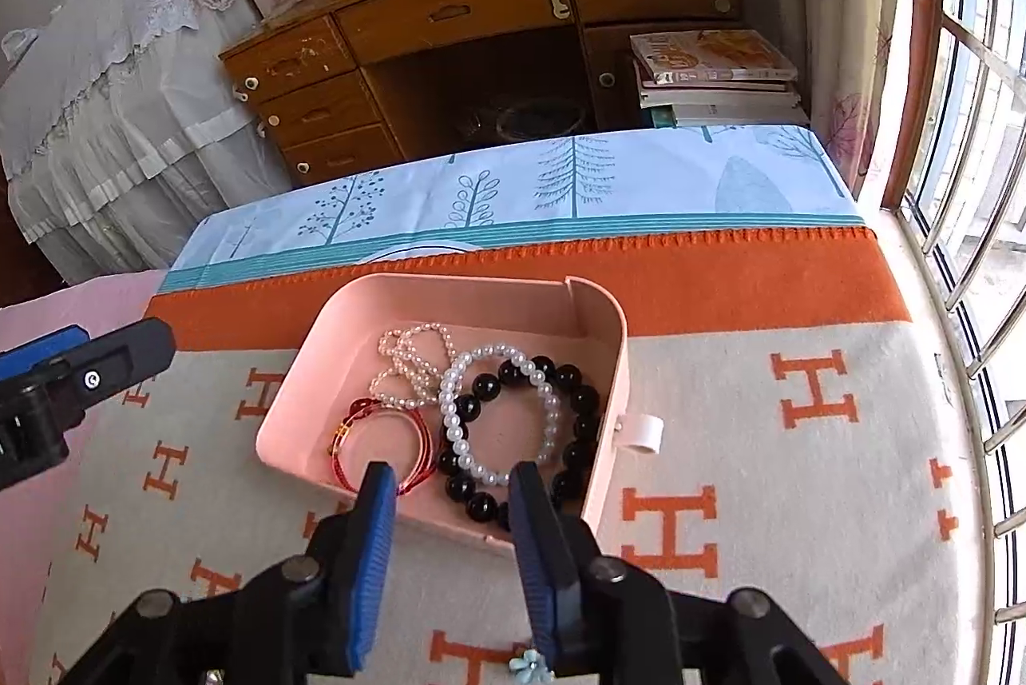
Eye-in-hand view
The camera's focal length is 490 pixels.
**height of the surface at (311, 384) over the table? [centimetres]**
2.8 centimeters

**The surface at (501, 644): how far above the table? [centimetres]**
0.0 centimeters

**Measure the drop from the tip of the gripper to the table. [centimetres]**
10.8 centimeters

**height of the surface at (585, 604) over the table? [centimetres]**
14.1 centimeters

